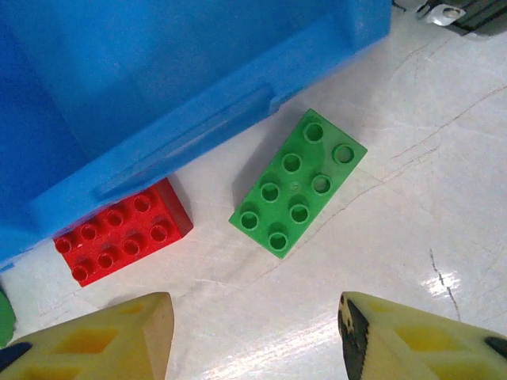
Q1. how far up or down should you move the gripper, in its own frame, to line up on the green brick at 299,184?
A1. Up: 14 millimeters

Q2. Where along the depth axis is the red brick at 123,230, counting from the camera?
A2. Around 155 millimeters

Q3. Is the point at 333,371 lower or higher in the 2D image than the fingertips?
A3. Lower

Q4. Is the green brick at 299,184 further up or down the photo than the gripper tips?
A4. Up

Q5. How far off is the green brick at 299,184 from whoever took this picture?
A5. Around 139 millimeters

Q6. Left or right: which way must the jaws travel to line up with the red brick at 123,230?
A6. Left

